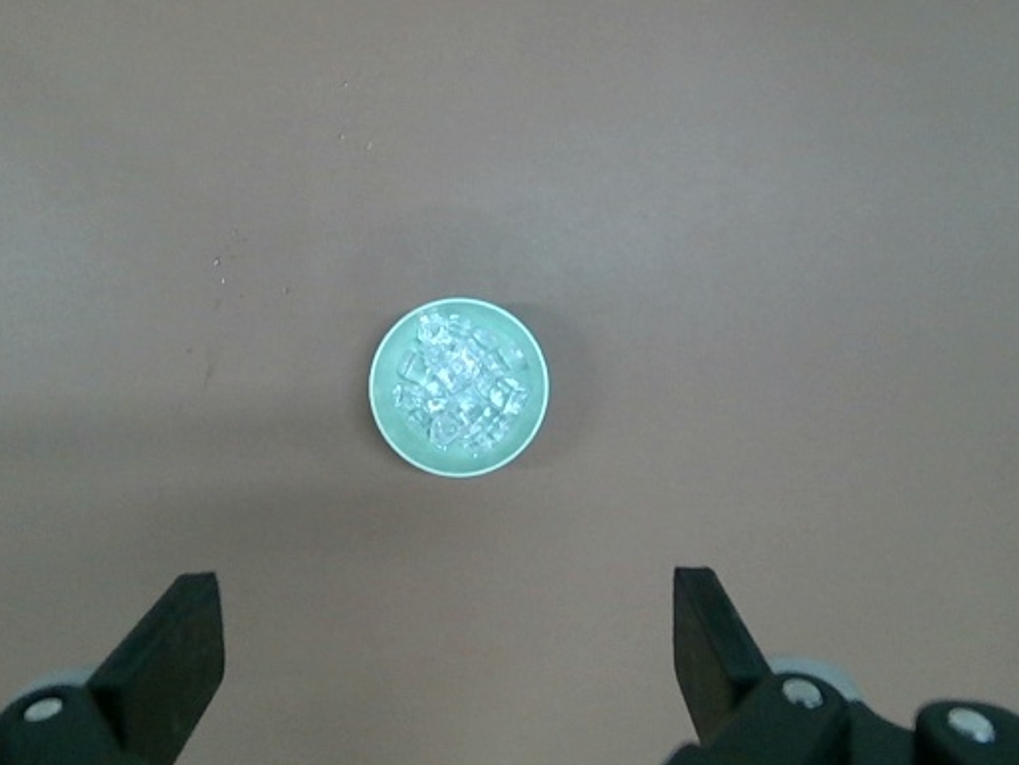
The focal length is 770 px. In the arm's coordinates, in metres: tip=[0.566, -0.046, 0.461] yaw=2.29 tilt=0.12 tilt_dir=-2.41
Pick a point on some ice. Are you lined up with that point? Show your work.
Ice: at (458, 387)
Spot straight below the gripper: (480, 382)
Offset right in the image ≈ -0.017 m
Offset up in the image ≈ -0.003 m
Image right, in the arm's axes = (cos(yaw), sin(yaw)) = (cos(2.29), sin(2.29)) = (-0.659, 0.752)
Image up, in the arm's axes = (-sin(yaw), cos(yaw)) = (-0.752, -0.659)
Move = offset right * image right + offset up * image up = -0.017 * (-0.659, 0.752) + (-0.003) * (-0.752, -0.659) = (0.013, -0.011) m
New position = tip + move = (0.566, -0.046) + (0.013, -0.011) = (0.579, -0.057) m
Length of the move = sqrt(0.013^2 + (-0.011)^2) = 0.017 m
Lined up (within 0.02 m)? 0.017 < 0.02, so yes
